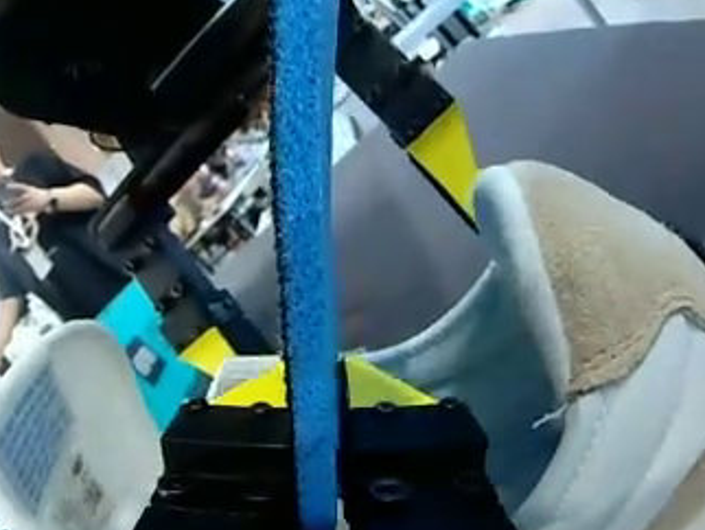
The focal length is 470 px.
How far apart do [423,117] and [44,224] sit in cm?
162.1

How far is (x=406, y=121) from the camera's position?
0.132 meters

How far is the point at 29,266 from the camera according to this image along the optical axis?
134.3cm

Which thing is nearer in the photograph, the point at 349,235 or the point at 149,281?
the point at 149,281

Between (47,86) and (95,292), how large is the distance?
60.31 inches

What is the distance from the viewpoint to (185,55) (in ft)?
0.458

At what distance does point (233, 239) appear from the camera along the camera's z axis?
3229 millimetres

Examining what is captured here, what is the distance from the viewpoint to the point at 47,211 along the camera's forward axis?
1333 mm

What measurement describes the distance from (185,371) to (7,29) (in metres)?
0.541

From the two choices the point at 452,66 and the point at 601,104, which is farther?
the point at 452,66

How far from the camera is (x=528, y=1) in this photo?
363.3 cm

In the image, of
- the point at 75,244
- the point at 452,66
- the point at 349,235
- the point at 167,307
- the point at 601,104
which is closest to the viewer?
the point at 167,307

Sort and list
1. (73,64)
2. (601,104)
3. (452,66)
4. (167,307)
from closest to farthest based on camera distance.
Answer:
(73,64) < (167,307) < (601,104) < (452,66)

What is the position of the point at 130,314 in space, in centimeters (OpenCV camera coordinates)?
(-28.3, 7.3, 55.0)

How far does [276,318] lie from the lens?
0.532 m

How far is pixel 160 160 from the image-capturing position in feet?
0.527

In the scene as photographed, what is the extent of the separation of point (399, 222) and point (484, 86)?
0.252 meters

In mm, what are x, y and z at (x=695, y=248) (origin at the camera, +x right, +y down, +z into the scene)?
(154, 1, 167)

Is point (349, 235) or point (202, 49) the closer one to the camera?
point (202, 49)

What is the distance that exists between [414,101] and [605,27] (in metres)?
0.402

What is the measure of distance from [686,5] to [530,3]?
7.706 feet

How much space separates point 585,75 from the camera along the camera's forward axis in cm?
35.9

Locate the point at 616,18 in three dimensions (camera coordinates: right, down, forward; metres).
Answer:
(1.580, -1.340, 2.099)
